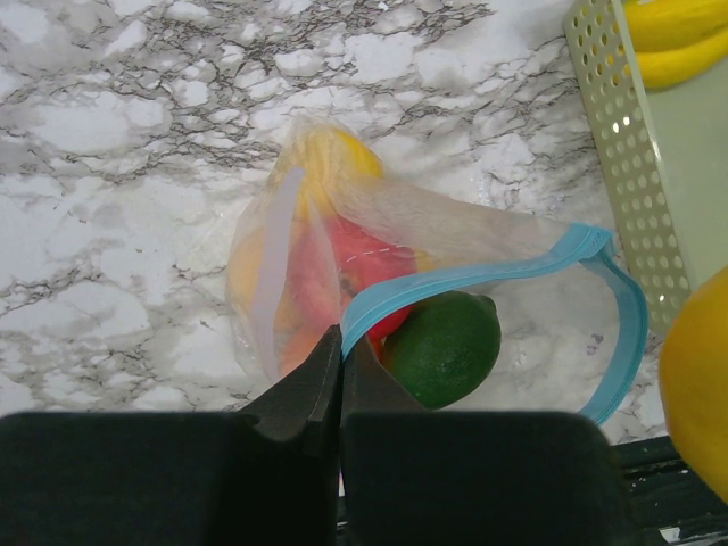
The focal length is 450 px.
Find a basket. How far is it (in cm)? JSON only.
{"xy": [618, 171], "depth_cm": 34.3}
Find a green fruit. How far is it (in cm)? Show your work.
Pixel: (445, 348)
Opposite edges: (414, 310), (483, 379)
Size in the image = sqrt((483 - 414)^2 + (379 - 310)^2) = 98 px
True size ≈ 5.7 cm
Distance from the camera = focal length * true size / size in the image = 450 * 5.7 / 98 = 26.2 cm
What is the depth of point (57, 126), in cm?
37.2
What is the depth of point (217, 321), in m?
0.38
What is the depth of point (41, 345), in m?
0.38
